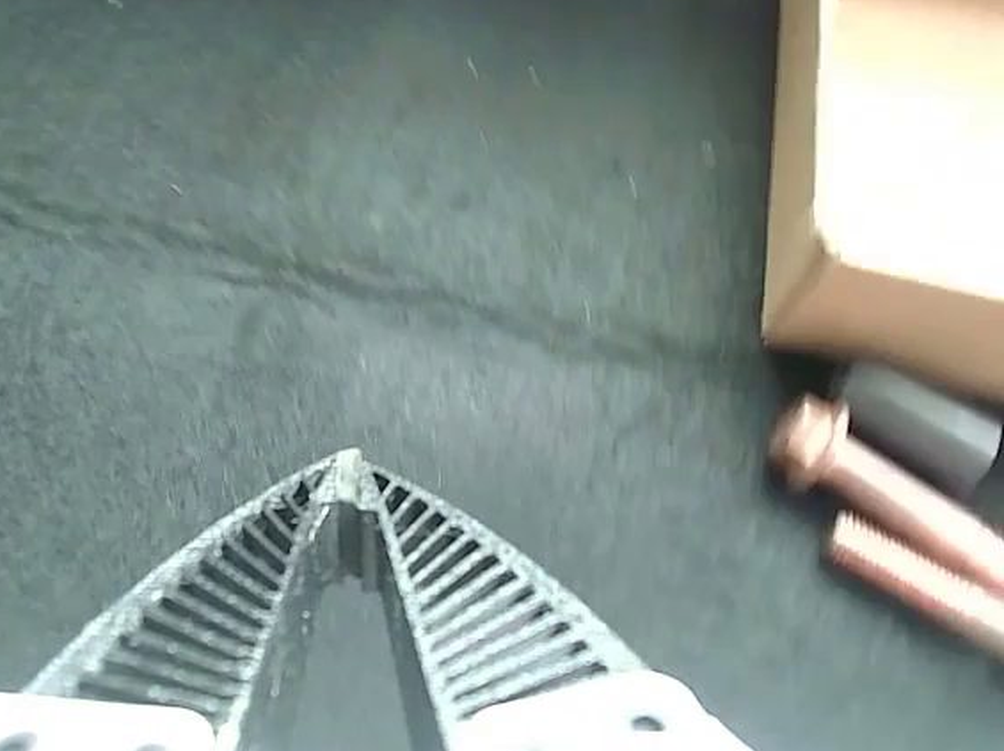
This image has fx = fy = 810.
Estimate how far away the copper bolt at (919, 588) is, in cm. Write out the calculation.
Real size ≈ 1.0 cm
Edges: (910, 604), (934, 562)
Size in pixels = √((934 - 910)² + (604 - 562)²) = 48 px
Distance from the camera = focal length × real size / size in pixels = 810 × 1.0 / 48 = 16.9 cm
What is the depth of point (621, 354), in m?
0.19
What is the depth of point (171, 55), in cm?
21.8
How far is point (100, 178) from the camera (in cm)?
20.3
